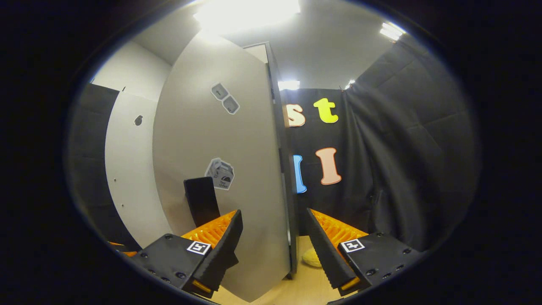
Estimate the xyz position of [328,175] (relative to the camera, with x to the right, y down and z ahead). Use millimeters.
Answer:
(398, 161, 889)

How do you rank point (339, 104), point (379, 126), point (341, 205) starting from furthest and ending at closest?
point (339, 104)
point (341, 205)
point (379, 126)

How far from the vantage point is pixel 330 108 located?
3.354 ft

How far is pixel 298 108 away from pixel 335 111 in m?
0.34

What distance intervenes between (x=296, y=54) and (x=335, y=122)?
115.1 cm

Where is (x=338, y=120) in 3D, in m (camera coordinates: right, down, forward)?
(0.557, -0.337, 0.992)

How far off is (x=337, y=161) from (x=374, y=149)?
11.79 inches

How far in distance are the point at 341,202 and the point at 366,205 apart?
213mm

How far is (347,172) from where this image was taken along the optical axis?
2.914 feet

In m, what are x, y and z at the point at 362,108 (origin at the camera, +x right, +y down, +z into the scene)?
(0.706, -0.418, 0.824)

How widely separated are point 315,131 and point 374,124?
463mm

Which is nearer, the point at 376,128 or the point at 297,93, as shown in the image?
the point at 376,128

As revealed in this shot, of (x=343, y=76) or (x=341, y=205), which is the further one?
(x=343, y=76)

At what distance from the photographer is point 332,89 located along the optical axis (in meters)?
1.09

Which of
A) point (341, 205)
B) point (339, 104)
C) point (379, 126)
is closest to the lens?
point (379, 126)

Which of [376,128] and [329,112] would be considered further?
[329,112]

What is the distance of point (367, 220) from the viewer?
0.70 m

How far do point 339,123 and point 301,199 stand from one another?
0.75 m

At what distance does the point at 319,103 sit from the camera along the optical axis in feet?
3.40

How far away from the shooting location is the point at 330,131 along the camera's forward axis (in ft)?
3.16

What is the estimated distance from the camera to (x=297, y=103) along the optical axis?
103.2 cm

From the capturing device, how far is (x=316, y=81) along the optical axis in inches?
44.98

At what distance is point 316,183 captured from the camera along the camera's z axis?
0.88 metres
